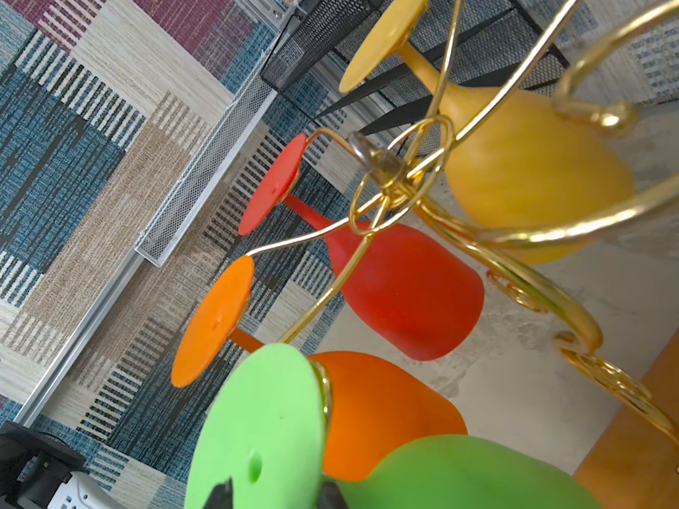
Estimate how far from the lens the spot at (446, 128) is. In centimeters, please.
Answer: Approx. 17.0 centimeters
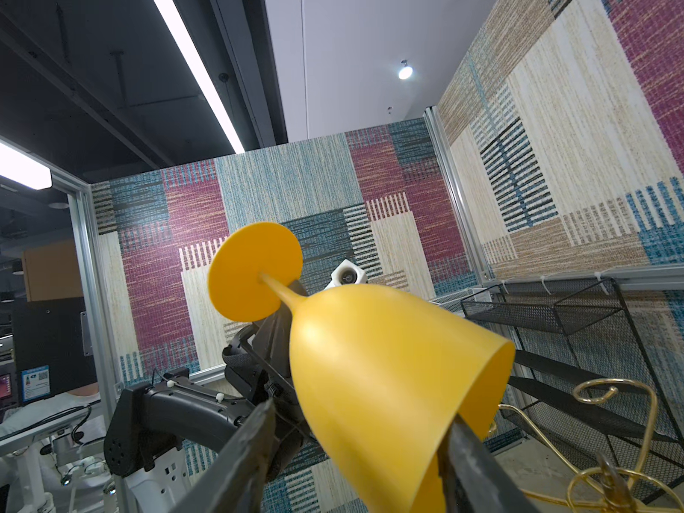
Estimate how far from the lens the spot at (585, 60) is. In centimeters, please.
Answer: Approx. 44.5 centimeters
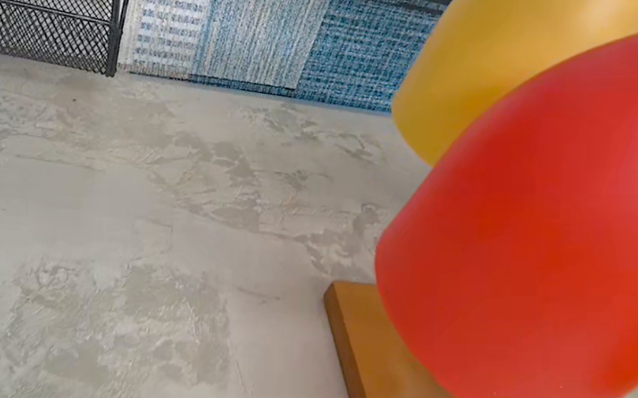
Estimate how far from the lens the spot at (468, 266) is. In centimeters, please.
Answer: Approx. 16.4 centimeters
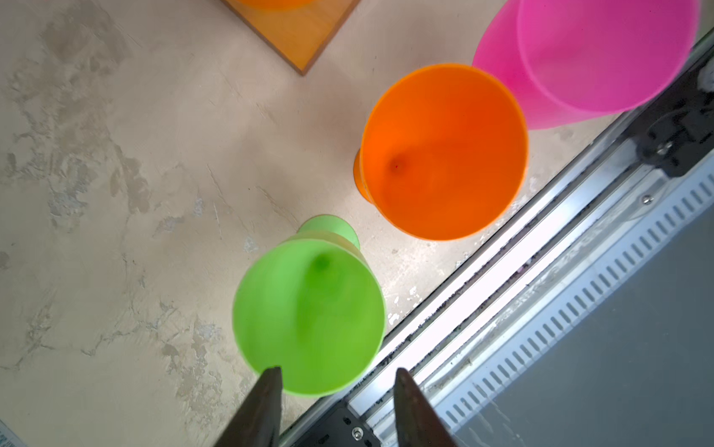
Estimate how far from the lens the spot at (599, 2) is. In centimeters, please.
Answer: Approx. 17.3 centimeters
